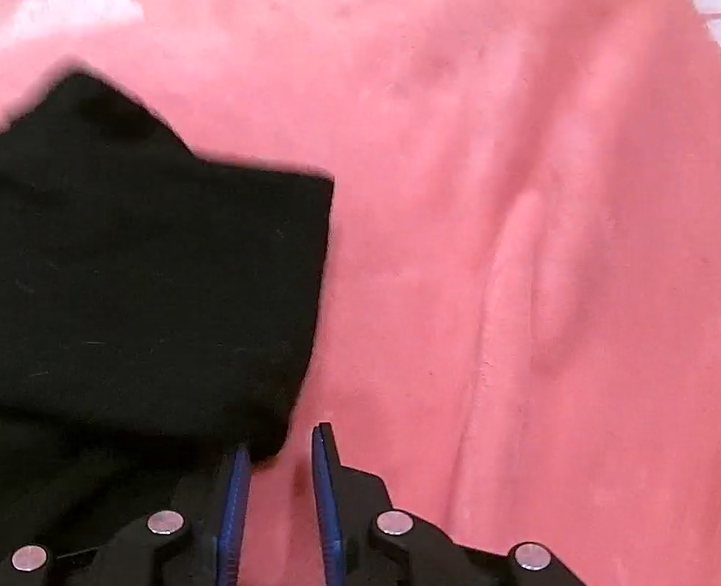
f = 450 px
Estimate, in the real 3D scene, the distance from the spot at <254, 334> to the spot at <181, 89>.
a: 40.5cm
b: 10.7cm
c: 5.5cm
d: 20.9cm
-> d
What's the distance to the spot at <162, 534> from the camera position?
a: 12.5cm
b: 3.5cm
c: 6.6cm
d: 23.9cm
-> c
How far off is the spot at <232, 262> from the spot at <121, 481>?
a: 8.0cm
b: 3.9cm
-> a
